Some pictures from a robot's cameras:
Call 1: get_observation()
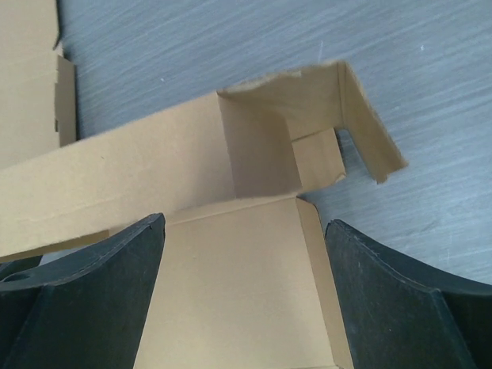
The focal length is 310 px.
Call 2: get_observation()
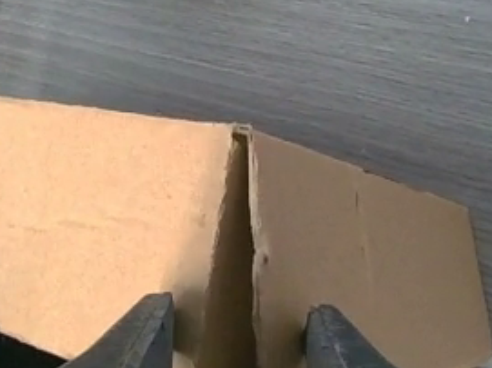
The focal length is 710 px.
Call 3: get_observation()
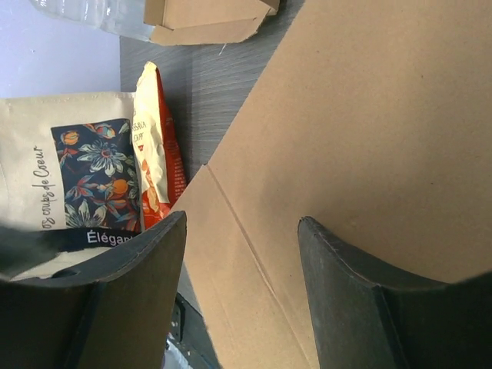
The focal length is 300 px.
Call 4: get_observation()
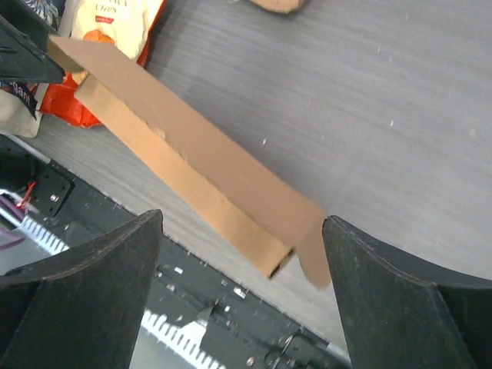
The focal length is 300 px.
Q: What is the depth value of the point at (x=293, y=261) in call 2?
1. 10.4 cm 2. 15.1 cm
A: 2.
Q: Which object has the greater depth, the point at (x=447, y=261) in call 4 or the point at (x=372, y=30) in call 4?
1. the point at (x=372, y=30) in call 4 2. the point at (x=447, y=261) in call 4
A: 1.
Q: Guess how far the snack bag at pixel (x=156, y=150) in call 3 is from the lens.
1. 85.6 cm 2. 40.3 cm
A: 2.
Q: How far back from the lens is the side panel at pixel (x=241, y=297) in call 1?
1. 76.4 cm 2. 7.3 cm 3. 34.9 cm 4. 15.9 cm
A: 3.
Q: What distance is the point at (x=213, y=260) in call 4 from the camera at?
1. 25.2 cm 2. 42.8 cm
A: 2.
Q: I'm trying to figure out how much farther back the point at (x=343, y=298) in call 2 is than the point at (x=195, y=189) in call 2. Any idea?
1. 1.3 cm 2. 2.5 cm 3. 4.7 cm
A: 2.
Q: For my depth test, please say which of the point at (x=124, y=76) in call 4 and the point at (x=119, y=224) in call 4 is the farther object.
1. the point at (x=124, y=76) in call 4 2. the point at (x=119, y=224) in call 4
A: 2.
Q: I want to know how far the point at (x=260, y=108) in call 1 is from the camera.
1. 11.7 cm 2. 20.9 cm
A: 2.
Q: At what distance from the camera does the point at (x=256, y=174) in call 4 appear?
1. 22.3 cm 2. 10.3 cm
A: 1.
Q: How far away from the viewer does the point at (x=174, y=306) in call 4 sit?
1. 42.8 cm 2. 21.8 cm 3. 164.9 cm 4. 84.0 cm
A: 1.
